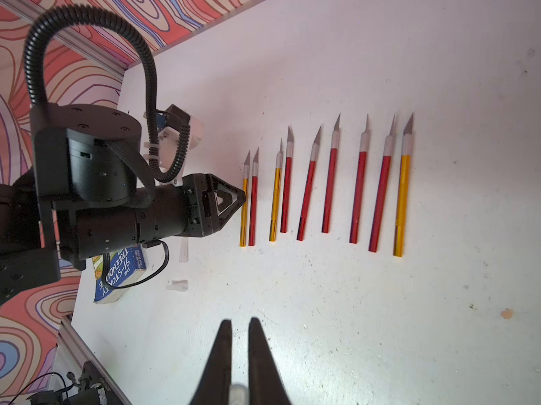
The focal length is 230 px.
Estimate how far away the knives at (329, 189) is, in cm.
26.7
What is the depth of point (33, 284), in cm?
18.7
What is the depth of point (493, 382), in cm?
17.8
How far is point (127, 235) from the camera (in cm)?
22.8
